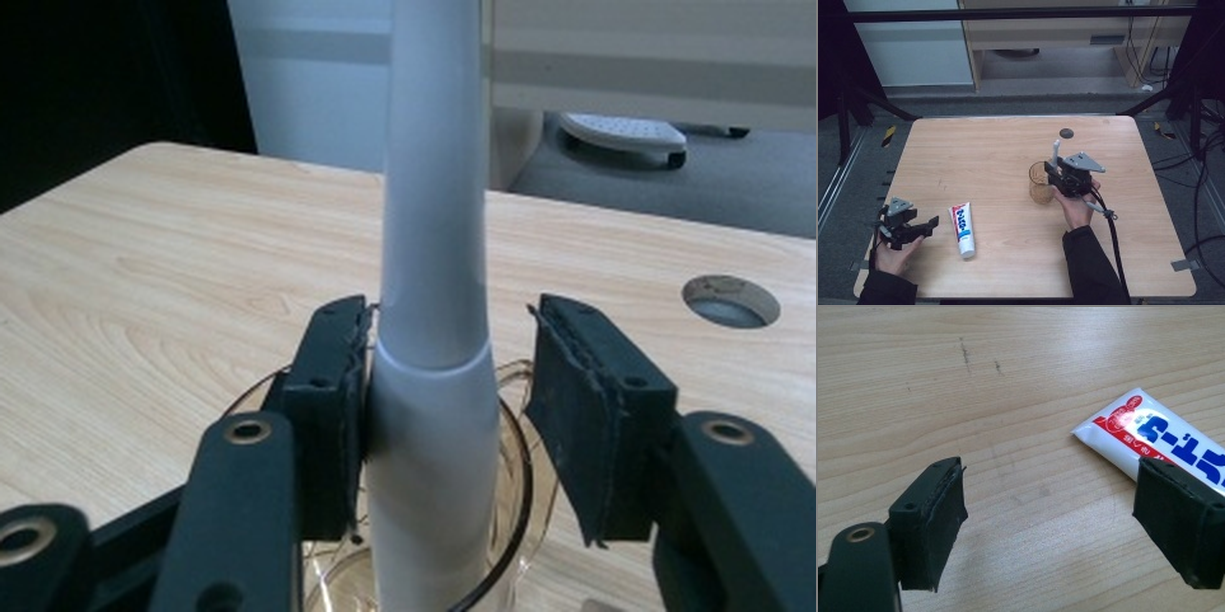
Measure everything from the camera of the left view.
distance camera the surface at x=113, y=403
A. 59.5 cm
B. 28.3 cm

B. 28.3 cm

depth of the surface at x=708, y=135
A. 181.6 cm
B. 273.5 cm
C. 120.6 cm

A. 181.6 cm

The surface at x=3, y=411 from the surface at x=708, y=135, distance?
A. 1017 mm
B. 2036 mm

B. 2036 mm

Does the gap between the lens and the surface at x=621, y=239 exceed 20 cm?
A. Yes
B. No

A. Yes

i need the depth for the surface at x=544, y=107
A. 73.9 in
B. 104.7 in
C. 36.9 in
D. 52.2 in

D. 52.2 in

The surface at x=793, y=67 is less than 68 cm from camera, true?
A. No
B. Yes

A. No

